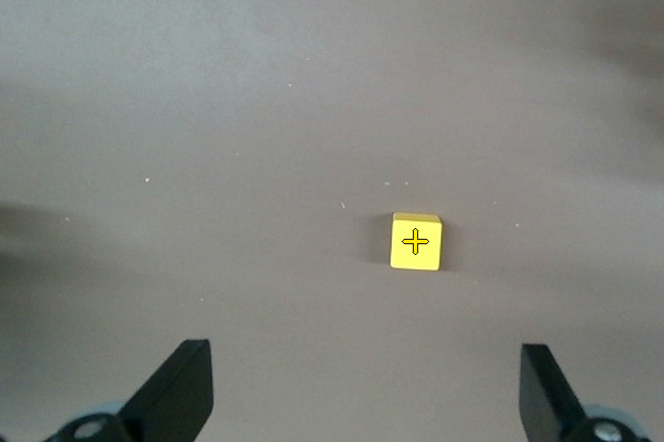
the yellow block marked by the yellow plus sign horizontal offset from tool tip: right by 24 millimetres
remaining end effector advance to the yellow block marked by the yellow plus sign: 367 millimetres
